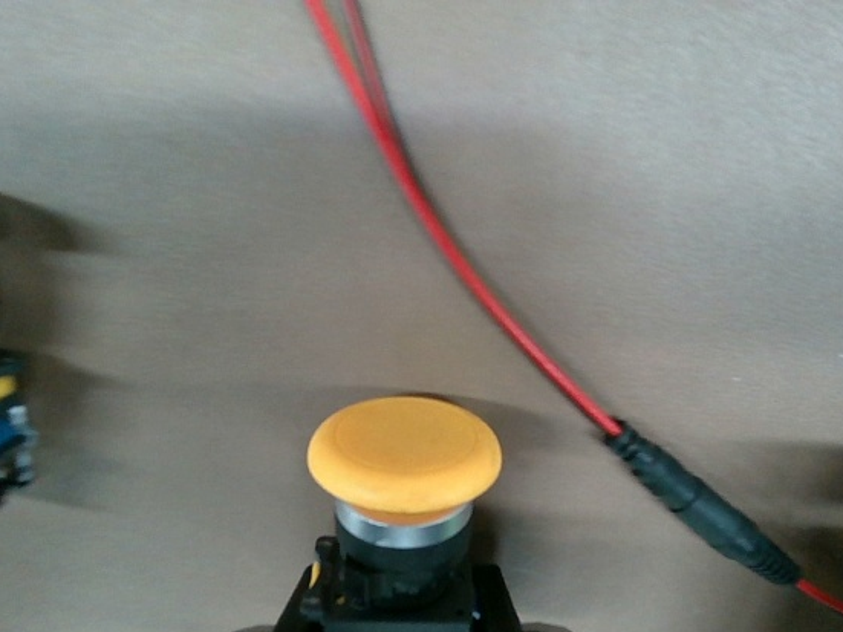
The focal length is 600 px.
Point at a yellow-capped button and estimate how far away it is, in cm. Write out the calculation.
Pixel: (404, 458)
Endpoints: (308, 459), (501, 459)
Size in the image = 501 - 308 = 193 px
Physical size ≈ 4.0 cm
Depth = focal length * physical size / size in the image = 600 * 4.0 / 193 = 12.4 cm
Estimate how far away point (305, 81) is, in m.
0.116
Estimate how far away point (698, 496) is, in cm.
13.9
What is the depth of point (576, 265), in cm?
12.5
